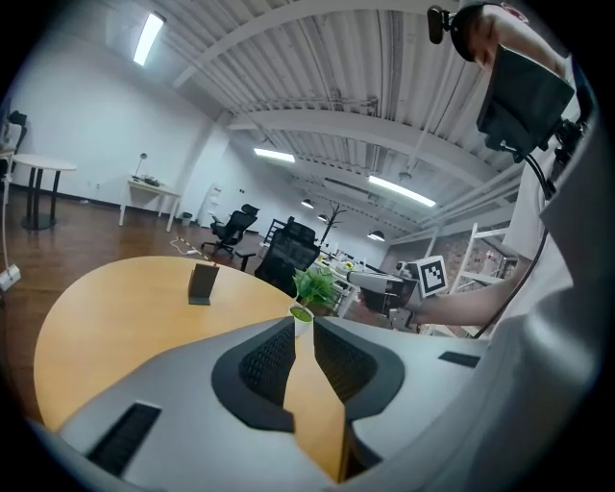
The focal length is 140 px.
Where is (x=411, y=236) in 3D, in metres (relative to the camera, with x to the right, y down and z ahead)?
(3.711, -0.157, 4.314)

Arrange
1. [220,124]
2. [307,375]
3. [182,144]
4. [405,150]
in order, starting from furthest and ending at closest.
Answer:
[220,124] > [182,144] > [405,150] > [307,375]

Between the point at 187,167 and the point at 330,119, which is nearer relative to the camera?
the point at 330,119

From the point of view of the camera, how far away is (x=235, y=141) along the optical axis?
346.6 cm

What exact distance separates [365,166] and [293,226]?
9.043 ft

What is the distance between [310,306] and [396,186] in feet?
8.363

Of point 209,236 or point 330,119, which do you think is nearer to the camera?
point 330,119

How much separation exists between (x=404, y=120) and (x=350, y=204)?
3.508m

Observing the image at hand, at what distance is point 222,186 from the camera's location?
3772 mm

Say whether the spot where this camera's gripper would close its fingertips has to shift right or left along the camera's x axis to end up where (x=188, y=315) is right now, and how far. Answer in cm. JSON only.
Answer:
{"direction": "left", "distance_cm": 38.8}

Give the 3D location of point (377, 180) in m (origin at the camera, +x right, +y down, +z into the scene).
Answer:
(1.297, -1.086, 2.294)

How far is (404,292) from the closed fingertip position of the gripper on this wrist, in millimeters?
225

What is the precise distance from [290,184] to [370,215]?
11.304 feet

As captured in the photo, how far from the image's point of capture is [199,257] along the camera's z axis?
2063mm

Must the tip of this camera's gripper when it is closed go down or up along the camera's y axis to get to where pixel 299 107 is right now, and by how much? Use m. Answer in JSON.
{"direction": "up", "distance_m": 2.415}

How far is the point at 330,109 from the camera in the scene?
1.815 meters

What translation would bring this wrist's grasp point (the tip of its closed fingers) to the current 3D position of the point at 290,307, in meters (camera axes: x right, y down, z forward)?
(-0.062, 0.222, 0.456)

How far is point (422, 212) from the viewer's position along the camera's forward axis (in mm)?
3182

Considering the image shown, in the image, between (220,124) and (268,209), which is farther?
(268,209)

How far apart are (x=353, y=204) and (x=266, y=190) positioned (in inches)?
131.75

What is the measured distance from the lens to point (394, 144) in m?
1.551

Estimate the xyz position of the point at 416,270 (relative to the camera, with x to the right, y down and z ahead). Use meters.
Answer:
(0.210, 0.054, 0.228)

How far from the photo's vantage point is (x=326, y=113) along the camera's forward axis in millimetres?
1849

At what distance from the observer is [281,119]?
7.111 ft

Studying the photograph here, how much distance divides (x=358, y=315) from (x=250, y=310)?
2.963m

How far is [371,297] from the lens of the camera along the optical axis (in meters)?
0.270

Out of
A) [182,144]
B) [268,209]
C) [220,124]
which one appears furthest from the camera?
[268,209]
